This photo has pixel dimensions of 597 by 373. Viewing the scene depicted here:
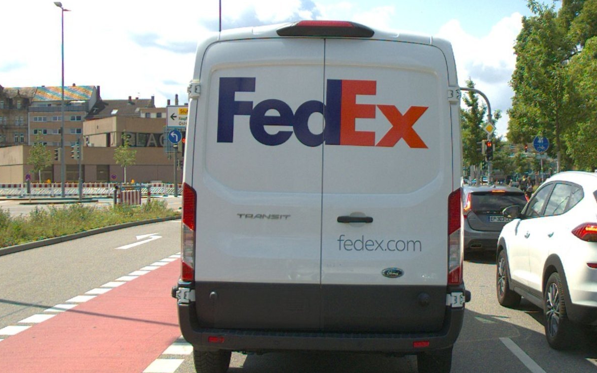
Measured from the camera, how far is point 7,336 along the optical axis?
796 centimetres

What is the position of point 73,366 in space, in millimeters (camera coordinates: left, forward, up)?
(1825, 6665, -1401)

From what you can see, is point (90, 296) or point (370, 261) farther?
point (90, 296)

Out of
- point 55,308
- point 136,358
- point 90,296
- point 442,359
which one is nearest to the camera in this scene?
point 442,359

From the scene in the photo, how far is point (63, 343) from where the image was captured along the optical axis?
25.1 feet

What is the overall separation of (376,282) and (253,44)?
173cm

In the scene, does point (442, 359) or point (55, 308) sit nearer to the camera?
point (442, 359)

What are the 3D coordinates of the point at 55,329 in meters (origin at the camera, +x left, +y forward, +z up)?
(2.49, 8.42, -1.40)

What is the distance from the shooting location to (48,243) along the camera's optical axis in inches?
703

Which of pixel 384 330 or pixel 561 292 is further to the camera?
pixel 561 292

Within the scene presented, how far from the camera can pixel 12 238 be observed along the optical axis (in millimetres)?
17373

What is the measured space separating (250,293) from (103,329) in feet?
11.6

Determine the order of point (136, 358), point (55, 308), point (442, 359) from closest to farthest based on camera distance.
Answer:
1. point (442, 359)
2. point (136, 358)
3. point (55, 308)

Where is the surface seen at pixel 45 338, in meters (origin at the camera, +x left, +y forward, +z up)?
(2.44, 7.94, -1.40)

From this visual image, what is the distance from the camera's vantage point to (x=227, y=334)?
17.3 feet

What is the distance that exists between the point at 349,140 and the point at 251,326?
4.35ft

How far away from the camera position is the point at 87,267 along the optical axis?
13994mm

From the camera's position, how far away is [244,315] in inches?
209

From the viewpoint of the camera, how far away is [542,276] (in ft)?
27.2

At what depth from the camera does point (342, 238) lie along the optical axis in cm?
527

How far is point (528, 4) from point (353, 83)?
1765cm

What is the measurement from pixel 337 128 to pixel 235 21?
943 millimetres

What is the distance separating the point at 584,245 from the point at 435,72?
102 inches
